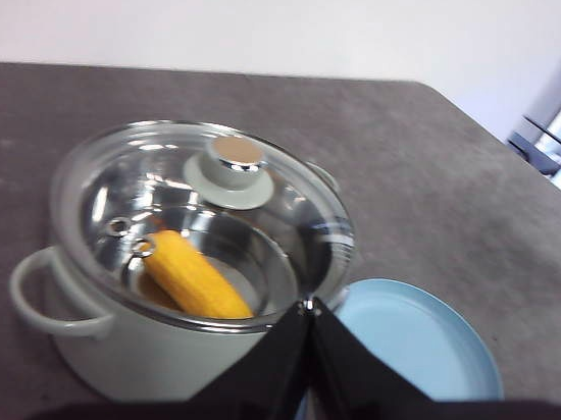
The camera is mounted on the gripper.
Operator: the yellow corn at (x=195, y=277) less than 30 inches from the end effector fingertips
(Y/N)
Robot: Y
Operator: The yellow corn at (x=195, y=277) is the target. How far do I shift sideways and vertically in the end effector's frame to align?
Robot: 9.2 centimeters left, 10.5 centimeters down
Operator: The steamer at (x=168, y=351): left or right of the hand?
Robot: left
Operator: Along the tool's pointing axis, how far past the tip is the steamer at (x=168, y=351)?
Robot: about 13.3 centimeters
